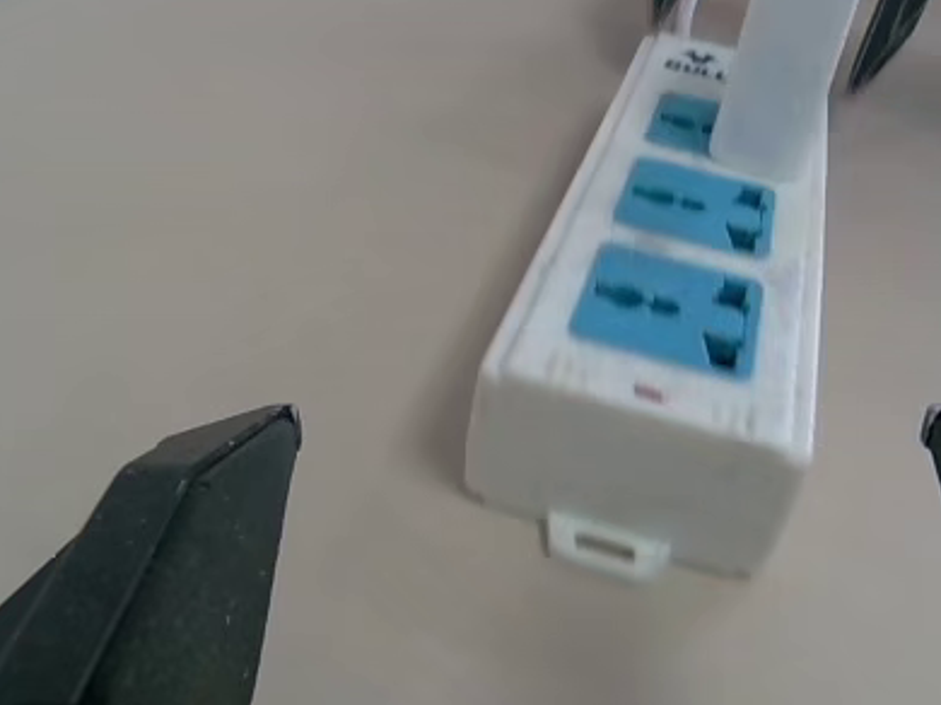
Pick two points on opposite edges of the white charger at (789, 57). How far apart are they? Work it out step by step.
True size ≈ 2.2 cm
Opposite edges: (738, 43), (836, 70)
Size in the image = √((836 - 738)² + (70 - 43)²) = 102 px
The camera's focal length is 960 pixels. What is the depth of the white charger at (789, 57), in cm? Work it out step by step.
Distance = focal length · true size / size in the image = 960 · 2.2 / 102 = 20.7 cm
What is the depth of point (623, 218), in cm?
19.6
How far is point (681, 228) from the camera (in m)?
0.196
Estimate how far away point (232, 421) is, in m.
0.093
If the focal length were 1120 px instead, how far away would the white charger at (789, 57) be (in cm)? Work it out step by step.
Distance = focal length · true size / size in the image = 1120 · 2.2 / 102 = 24.2 cm
